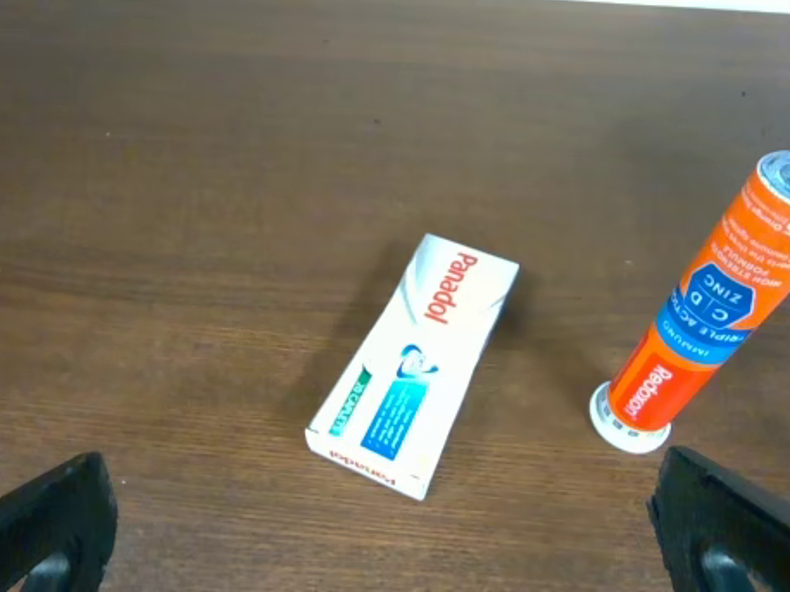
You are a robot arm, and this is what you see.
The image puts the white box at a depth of 21.4 centimetres.
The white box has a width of 4.6 centimetres.
